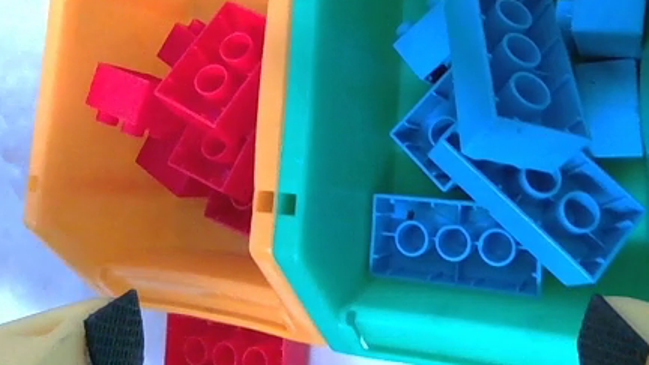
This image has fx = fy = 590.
What move in the gripper's own frame would carry the fingertips to the green bin at [325, 38]?

Left 1.0 cm / up 0.6 cm / forward 12.0 cm.

